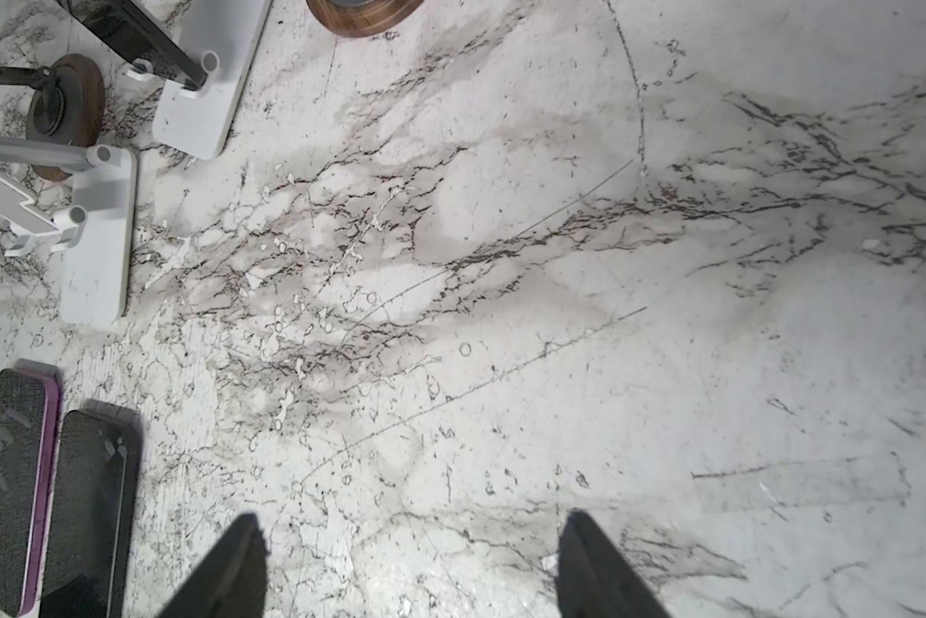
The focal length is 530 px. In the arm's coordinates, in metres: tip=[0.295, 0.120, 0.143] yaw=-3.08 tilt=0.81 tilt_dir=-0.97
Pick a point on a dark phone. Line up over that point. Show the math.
Dark phone: at (81, 586)
Spot straight below the gripper: (557, 445)
Error right in the picture ≈ -0.284 m
Error up in the picture ≈ -0.093 m
Picture right, in the arm's axes = (cos(yaw), sin(yaw)) = (cos(-3.08), sin(-3.08)) = (-0.998, -0.062)
Picture up, in the arm's axes = (-sin(yaw), cos(yaw)) = (0.062, -0.998)
Move = error right × picture right + error up × picture up = -0.284 × (-0.998, -0.062) + (-0.093) × (0.062, -0.998) = (0.278, 0.110) m
Target = tip + move = (0.295, 0.120) + (0.278, 0.110) = (0.573, 0.230) m
Distance to move = √(0.278² + 0.110²) = 0.299 m
Lined up before the move (within 0.02 m)? 0.299 ≥ 0.02, so no
